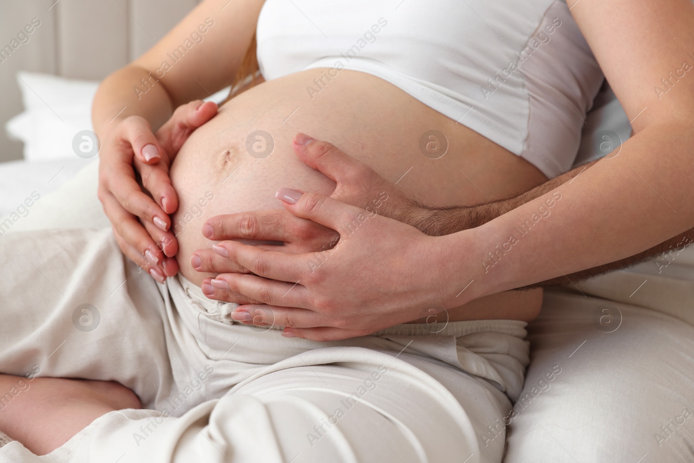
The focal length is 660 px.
How far does the camera sit from the white pillow at pixel (57, 113)? Measure in cm.
=> Approximately 85.5 cm
